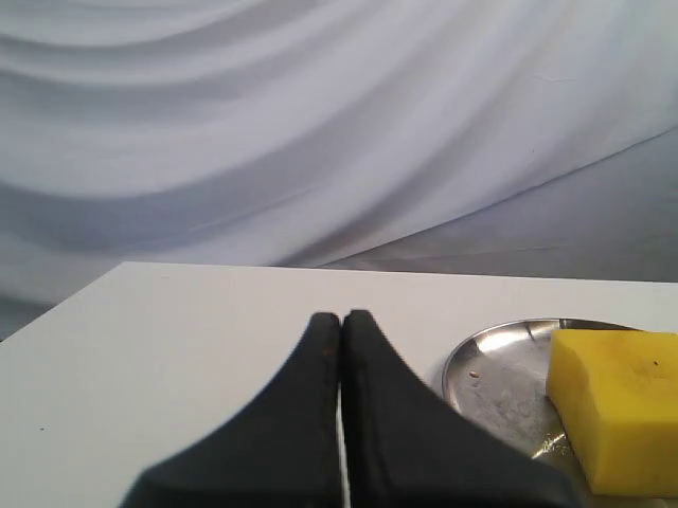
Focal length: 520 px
**Distance from the surface at (196, 168) to the surface at (378, 80) in cm? Number only.**
44.9

**Check whether the camera can see a plate.**
Yes.

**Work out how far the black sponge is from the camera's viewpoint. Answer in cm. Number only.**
Not in frame.

**which one closer to camera, the surface at (45, 418) or the surface at (520, 155)?**
surface at (45, 418)

